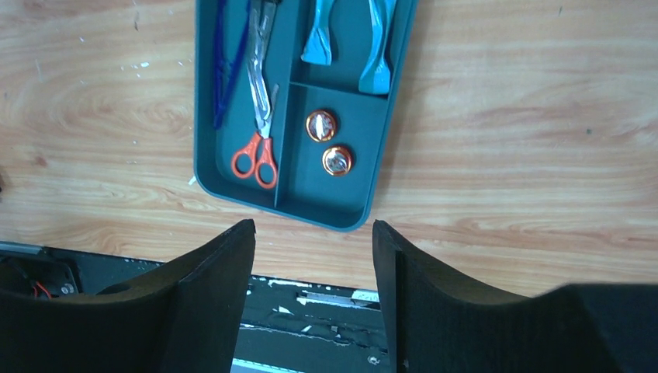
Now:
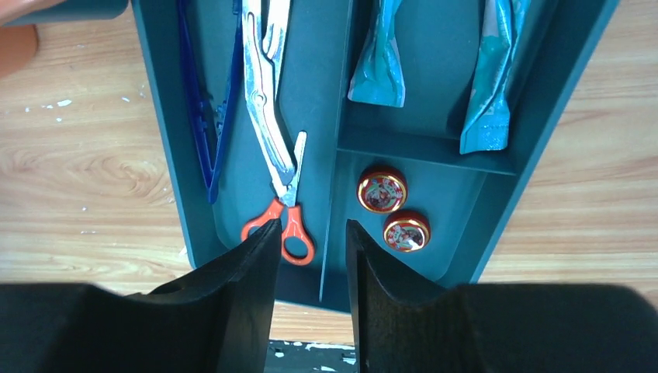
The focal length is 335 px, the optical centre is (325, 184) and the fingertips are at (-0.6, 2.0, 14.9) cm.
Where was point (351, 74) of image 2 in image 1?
[304, 45]
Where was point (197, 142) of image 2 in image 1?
[214, 85]
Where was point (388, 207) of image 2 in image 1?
[324, 135]
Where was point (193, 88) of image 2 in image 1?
[218, 51]
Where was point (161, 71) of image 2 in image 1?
[202, 38]
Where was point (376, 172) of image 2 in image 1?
[317, 109]
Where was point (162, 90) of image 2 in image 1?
[200, 52]
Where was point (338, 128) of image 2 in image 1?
[290, 72]
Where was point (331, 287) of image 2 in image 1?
[285, 201]
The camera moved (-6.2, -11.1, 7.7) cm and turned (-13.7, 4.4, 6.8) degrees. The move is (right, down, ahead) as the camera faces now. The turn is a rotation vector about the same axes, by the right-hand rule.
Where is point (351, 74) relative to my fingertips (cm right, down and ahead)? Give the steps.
In image 1: (304, 45)
Lens distortion: small
Without the rotation = (304, 45) rotated by (13.7, -4.4, -6.8) degrees = (249, -58)
Parallax in y = -58 − 74 = -132 px
Pixels from centre = -58 − 184 = -242 px
Depth = (focal length × move down − pixels from centre × move ahead) / parallax = (335 × (-11.1) − (-242) × 7.7) / (-132) = (-3718.5 − (-1863.4)) / (-132) = -1855.1 / (-132) = 14.1 cm
Right of the camera = (x − centre x) × depth / focal length = (351 − 325) × 14.1 / 335 = 1.1 cm
Down from the camera = (y − centre y) × depth / focal length = (74 − 184) × 14.1 / 335 = -4.6 cm
Offset = (right, down, depth) − fingertips = (1.1, -4.6, 14.1) − (-0.6, 2.0, 14.9) = (1.7, -6.6, -0.8) cm
Would the fingertips close on that exact spot? no
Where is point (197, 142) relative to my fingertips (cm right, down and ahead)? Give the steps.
In image 1: (214, 85)
Lens distortion: small
Without the rotation = (214, 85) rotated by (13.7, -4.4, -6.8) degrees = (153, 3)
Parallax in y = 3 − 142 = -139 px
Pixels from centre = 3 − 184 = -181 px
Depth = (focal length × move down − pixels from centre × move ahead) / parallax = (335 × (-11.1) − (-181) × 7.7) / (-139) = (-3718.5 − (-1393.7)) / (-139) = -2324.8 / (-139) = 16.7 cm
Right of the camera = (x − centre x) × depth / focal length = (197 − 325) × 16.7 / 335 = -6.4 cm
Down from the camera = (y − centre y) × depth / focal length = (142 − 184) × 16.7 / 335 = -2.1 cm
Offset = (right, down, depth) − fingertips = (-6.4, -2.1, 16.7) − (-0.6, 2.0, 14.9) = (-5.8, -4.1, 1.8) cm
Would the fingertips close on that exact spot? no
